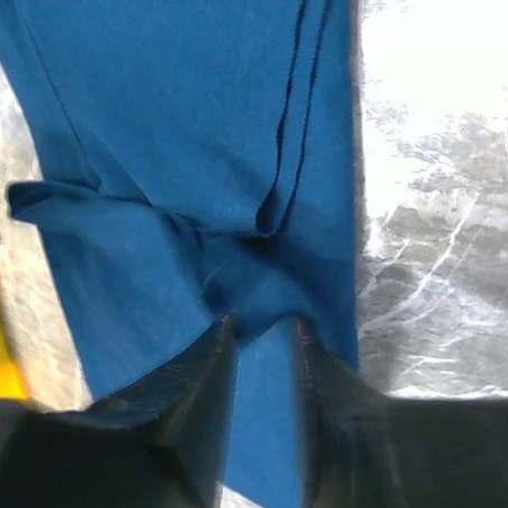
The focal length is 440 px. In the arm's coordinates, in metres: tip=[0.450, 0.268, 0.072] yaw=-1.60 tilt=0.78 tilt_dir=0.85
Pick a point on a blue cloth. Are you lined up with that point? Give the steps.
Blue cloth: pixel (190, 121)
Where the gripper would land, going straight down: (335, 276)
Gap right in the picture: about -0.070 m
Gap up in the picture: about 0.058 m
Picture right, in the arm's axes = (cos(yaw), sin(yaw)) = (cos(-1.60), sin(-1.60)) = (-0.029, -1.000)
Picture up, in the arm's axes = (-sin(yaw), cos(yaw)) = (1.000, -0.029)
Move = gap right * picture right + gap up * picture up = -0.070 * (-0.029, -1.000) + 0.058 * (1.000, -0.029) = (0.060, 0.068) m
Target = tip + move = (0.450, 0.268) + (0.060, 0.068) = (0.510, 0.336) m
Distance to move = sqrt(0.060^2 + 0.068^2) = 0.091 m
Lined up (within 0.02 m)? 0.091 >= 0.02, so no
